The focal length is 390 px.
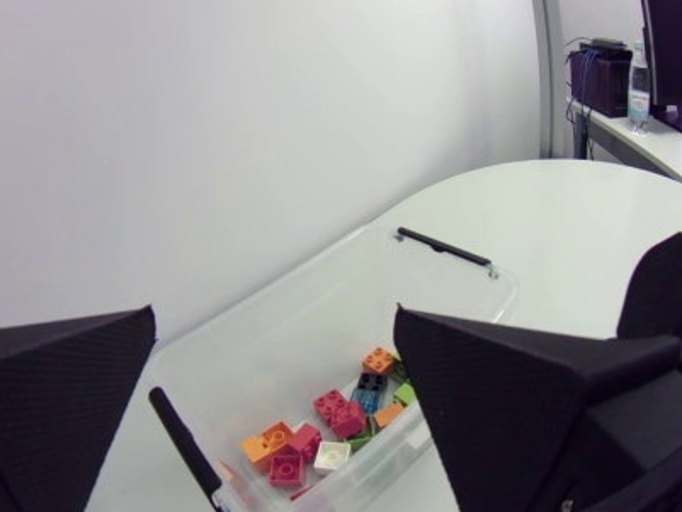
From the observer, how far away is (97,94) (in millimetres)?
372

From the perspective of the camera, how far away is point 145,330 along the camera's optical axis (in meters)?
0.095

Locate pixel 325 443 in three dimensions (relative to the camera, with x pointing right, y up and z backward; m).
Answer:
(-0.009, -0.193, -0.365)

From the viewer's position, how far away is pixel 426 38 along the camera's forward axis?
0.748 meters

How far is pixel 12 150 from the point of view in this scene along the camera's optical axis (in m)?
0.317

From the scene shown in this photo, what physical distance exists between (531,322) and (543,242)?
0.196m

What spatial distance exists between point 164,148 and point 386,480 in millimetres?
475

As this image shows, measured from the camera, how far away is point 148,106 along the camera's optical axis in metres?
0.425

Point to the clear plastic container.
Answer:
(306, 307)

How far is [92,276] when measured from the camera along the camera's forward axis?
17.35 inches

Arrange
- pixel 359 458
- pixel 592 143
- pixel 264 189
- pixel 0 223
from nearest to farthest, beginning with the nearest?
1. pixel 359 458
2. pixel 0 223
3. pixel 264 189
4. pixel 592 143

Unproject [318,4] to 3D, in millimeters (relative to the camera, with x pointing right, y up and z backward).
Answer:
(-21, 414, -541)

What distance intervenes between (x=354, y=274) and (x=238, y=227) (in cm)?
24.9

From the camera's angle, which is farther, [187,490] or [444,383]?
[187,490]

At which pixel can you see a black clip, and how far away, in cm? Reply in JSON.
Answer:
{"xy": [443, 247], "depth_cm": 35.5}

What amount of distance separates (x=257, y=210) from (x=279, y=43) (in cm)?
26.7

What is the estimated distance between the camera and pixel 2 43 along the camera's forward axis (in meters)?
0.257

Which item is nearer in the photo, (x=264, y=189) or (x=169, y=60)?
(x=169, y=60)

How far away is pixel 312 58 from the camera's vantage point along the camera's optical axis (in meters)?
0.570
